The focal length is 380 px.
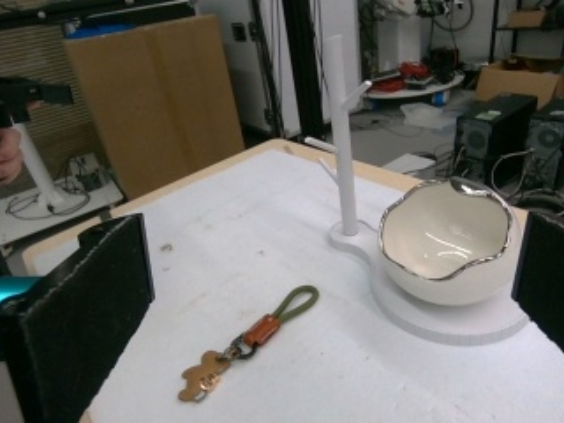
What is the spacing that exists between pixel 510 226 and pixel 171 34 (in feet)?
6.569

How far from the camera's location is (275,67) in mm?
2008

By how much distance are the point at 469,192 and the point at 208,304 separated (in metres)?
0.315

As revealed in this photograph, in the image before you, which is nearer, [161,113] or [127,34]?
[127,34]

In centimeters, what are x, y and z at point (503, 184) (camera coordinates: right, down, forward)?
(100.2, -12.3, 170.3)

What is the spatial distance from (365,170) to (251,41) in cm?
198.0

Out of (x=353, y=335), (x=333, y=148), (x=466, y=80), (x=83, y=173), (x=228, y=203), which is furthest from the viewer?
(x=466, y=80)

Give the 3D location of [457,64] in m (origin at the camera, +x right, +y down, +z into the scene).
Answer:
(1.406, -1.179, 3.023)

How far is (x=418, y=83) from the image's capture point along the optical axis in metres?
2.844

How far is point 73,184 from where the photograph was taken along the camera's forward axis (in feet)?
7.804

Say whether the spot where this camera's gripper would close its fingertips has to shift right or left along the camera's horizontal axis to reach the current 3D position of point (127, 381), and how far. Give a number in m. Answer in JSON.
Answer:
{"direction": "left", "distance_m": 0.165}

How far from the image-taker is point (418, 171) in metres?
1.707

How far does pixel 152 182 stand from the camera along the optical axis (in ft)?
7.183

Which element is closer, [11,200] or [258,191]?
[258,191]

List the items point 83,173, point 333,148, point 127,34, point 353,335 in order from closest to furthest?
point 353,335 → point 333,148 → point 127,34 → point 83,173

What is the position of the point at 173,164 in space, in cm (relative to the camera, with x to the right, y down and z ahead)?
(-62.0, -26.8, 220.7)

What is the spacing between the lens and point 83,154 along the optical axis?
243.2 centimetres

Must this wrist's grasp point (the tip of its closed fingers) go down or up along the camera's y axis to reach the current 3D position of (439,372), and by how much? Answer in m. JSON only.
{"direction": "down", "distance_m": 0.133}

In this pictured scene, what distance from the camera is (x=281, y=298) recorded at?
0.445 metres

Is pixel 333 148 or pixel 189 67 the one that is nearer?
pixel 333 148

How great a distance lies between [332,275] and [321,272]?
1.6 cm

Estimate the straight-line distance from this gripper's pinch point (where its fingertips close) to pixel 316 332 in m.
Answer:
0.305

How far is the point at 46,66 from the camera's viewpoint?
2.185m

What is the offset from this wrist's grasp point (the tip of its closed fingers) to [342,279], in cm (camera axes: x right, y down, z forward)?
(6.2, 7.3, 34.4)

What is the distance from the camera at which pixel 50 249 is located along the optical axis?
65.4 cm

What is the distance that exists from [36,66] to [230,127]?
1.123 m

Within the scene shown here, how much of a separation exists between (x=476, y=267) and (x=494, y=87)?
2437 mm
